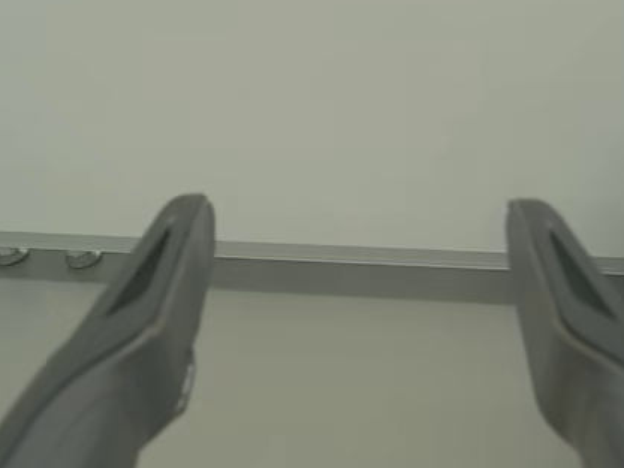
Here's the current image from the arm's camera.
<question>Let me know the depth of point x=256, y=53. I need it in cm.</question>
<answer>56.9cm.</answer>
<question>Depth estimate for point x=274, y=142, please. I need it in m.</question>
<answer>0.616m.</answer>
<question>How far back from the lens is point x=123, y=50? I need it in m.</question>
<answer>0.587m.</answer>
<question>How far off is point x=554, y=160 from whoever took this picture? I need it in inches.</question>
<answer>22.9in.</answer>
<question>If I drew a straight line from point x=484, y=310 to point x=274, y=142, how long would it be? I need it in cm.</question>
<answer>25.6cm.</answer>
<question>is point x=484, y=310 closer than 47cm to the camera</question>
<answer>Nope.</answer>
